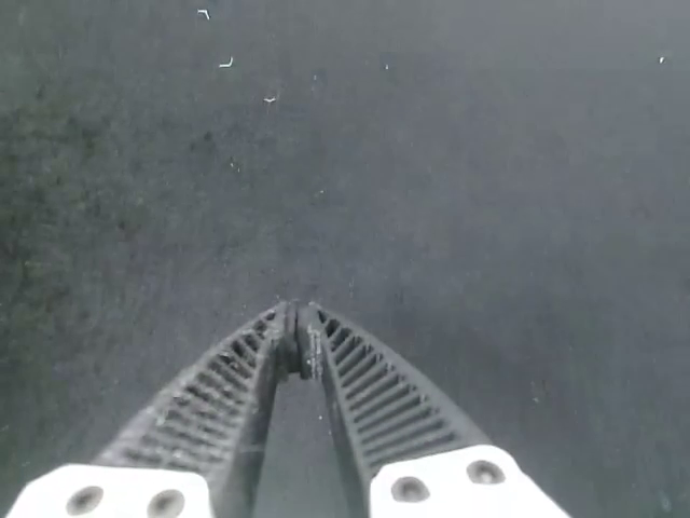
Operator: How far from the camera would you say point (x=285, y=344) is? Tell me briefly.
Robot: 12.1 centimetres from the camera.
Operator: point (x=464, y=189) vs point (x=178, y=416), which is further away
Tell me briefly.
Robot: Point (x=464, y=189), by depth.
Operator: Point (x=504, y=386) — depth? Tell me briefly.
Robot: Depth: 18.9 centimetres.
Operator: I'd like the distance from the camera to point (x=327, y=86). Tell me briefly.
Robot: 24.3 centimetres.
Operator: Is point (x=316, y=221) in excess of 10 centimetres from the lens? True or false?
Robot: True.
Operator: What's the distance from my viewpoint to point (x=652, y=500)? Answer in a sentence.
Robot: That's 17.8 centimetres.
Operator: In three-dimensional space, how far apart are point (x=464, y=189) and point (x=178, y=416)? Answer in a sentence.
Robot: It's about 17.1 centimetres.
